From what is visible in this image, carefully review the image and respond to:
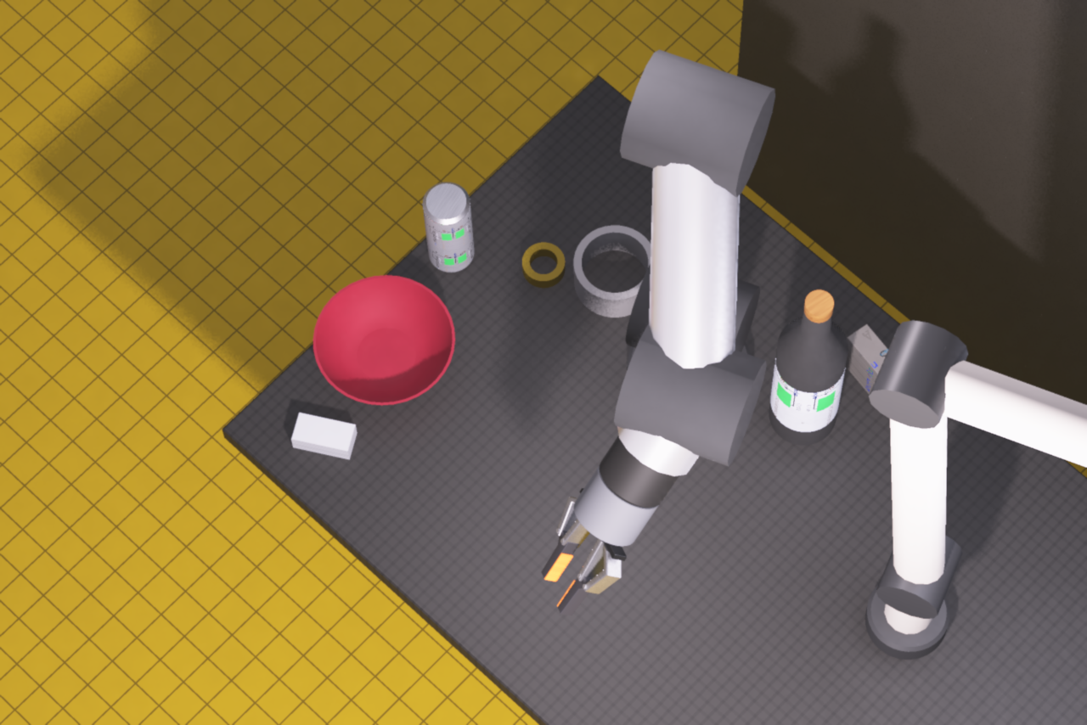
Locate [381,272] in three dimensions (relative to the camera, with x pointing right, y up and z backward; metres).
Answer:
(-0.223, 0.124, -4.398)

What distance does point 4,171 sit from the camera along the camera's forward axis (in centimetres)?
447.0

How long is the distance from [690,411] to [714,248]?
0.155 m

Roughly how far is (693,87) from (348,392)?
76.7cm

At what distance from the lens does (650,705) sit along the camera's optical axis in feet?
11.317

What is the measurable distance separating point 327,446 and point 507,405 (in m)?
0.210

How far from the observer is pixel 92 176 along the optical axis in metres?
4.465

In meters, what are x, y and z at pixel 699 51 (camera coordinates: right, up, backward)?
(0.222, 0.443, -4.528)

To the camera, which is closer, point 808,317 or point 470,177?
point 808,317

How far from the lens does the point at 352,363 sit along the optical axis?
361.1 centimetres

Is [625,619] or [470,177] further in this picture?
[470,177]

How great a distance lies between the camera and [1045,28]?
3.490 meters

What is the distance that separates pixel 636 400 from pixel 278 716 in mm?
1290

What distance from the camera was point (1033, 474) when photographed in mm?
3549

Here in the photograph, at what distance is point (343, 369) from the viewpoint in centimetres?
360.1

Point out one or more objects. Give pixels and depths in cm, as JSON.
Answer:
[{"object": "bottle", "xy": [808, 373], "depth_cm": 339.1}, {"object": "box", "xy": [323, 435], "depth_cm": 355.3}]

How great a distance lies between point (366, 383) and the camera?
360.1 centimetres

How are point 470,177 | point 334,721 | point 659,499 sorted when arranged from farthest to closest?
1. point 470,177
2. point 334,721
3. point 659,499
